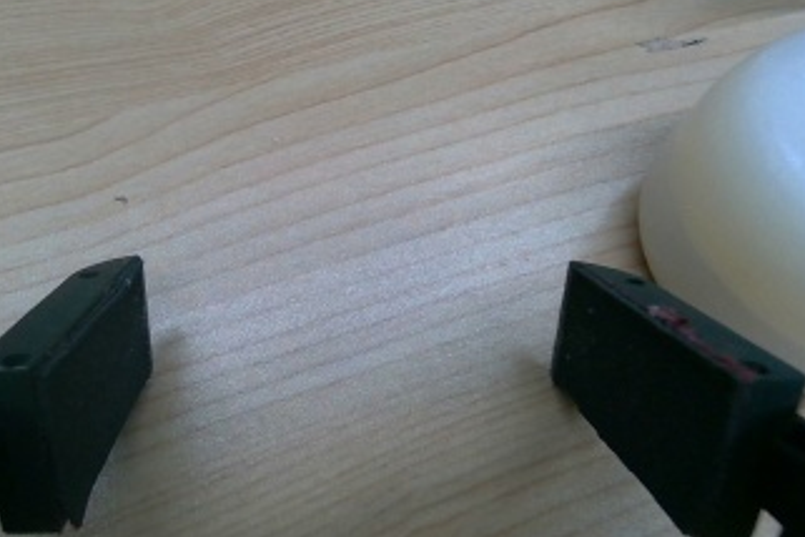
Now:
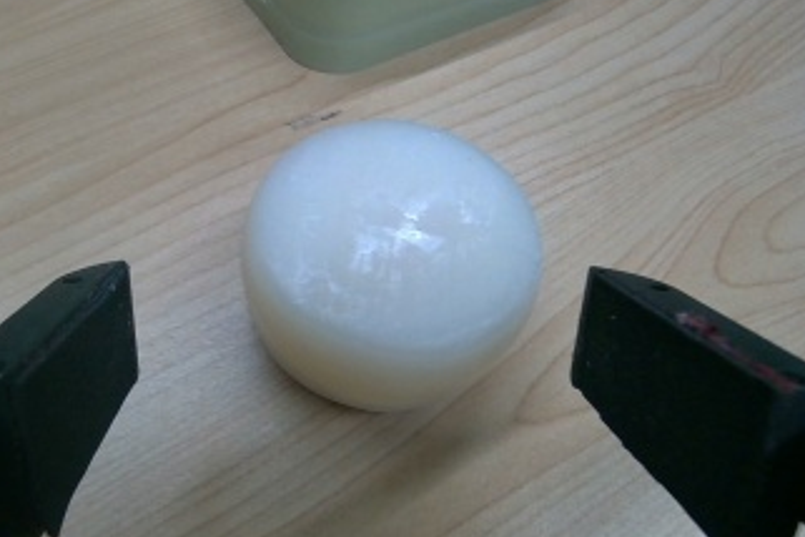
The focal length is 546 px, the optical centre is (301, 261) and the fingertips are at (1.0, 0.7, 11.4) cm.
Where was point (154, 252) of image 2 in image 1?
[495, 160]
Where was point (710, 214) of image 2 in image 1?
out of view
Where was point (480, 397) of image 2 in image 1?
out of view
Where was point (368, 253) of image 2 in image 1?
out of view
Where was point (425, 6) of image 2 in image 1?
out of view
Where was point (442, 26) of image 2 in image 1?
out of view
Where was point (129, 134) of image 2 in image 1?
[451, 27]
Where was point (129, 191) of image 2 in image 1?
[458, 89]
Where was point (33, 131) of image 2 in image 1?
[341, 8]
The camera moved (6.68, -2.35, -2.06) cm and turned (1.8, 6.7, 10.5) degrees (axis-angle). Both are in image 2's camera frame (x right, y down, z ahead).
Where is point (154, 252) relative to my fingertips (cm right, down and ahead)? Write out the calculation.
Match in image 1: (495, 160)
Lens distortion: small
Corrected for the turn = (495, 160) rotated by (-1.8, -6.7, -10.5) degrees = (406, 154)
Shift in x = 406 - 154 = 252 px
Pixels from centre = 406 - 301 = 105 px
Depth = (focal length * move right - pixels from centre * move ahead) / shift = (546 * 6.68 - 105 * (-2.06)) / 252 = (3647.28 - (-216.3)) / 252 = 3863.58 / 252 = 15.3 cm
Right of the camera = (x - centre x) * depth / focal length = (154 - 301) * 15.3 / 546 = -4.1 cm
Down from the camera = (y - centre y) * depth / focal length = (252 - 261) * 15.3 / 546 = -0.3 cm
From the fingertips = (right, down, depth) - fingertips = (-4.1, -0.3, 15.3) - (1.0, 0.7, 11.4) = (-5.1, -1.0, 3.9) cm
Would closing now pinch that exact spot? no
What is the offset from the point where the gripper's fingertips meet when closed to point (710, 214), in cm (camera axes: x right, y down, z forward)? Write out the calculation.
Match in image 1: out of view, so can't triangulate
Depth by eye: about 16.2 cm
Right of the camera: about 12.3 cm
Down from the camera: about -1.4 cm
From the fingertips = (right, down, depth) - fingertips = (12.3, -1.4, 16.2) - (1.0, 0.7, 11.4) = (11.3, -2.1, 4.8) cm
Would closing now pinch that exact spot? no
